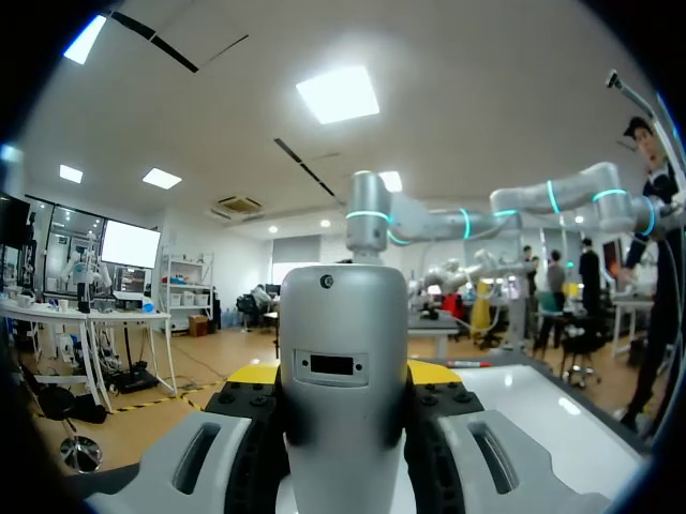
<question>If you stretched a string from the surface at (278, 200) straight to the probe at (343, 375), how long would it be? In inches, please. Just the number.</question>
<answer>166.7</answer>
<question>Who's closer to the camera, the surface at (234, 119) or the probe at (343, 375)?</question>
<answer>probe at (343, 375)</answer>
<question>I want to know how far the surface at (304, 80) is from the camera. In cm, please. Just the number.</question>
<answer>132.4</answer>
